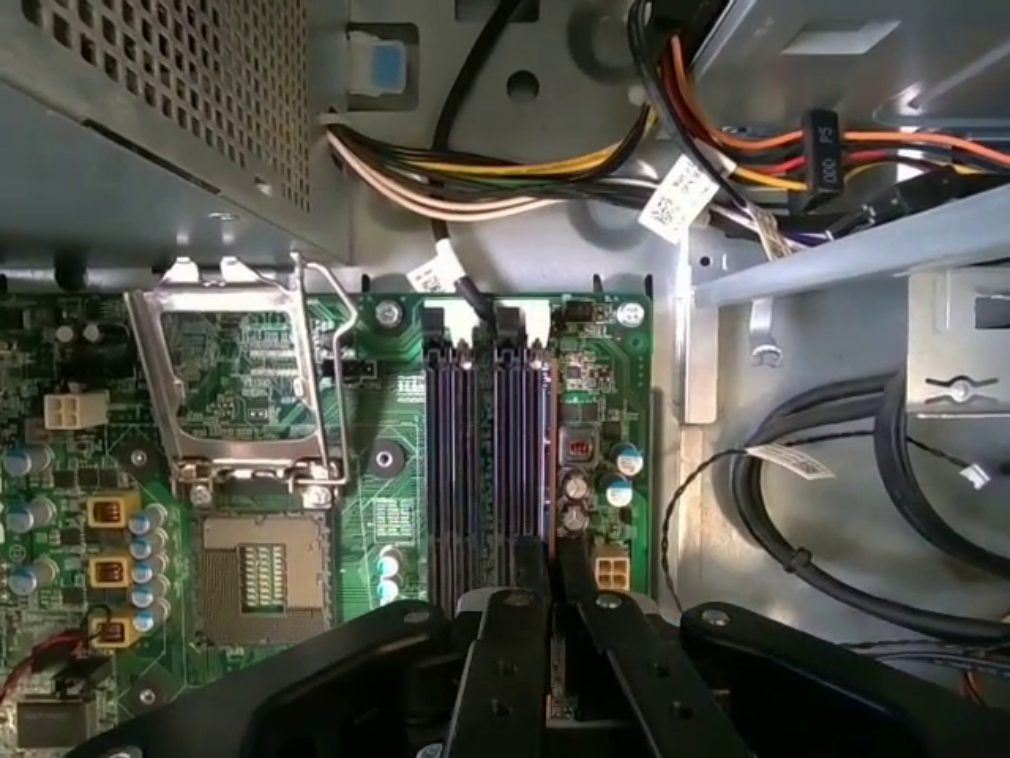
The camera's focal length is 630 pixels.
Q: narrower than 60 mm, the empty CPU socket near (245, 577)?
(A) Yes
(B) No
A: (A) Yes
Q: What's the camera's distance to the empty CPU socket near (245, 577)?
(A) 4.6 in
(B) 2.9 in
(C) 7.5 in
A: (C) 7.5 in
